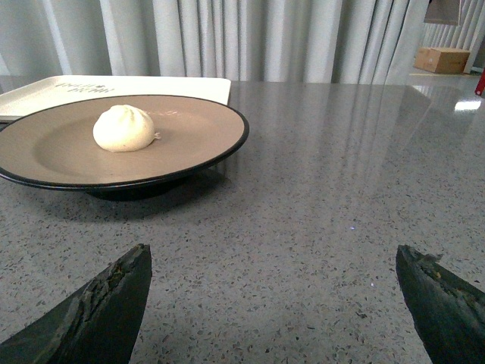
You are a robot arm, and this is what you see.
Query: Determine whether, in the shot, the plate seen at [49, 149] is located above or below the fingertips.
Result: Above
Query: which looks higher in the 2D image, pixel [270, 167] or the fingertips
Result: Pixel [270, 167]
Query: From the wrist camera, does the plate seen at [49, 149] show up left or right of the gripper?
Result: left
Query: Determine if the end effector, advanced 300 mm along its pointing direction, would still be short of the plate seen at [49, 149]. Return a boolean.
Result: False
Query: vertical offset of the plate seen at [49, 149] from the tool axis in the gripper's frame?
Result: Down: 36 mm
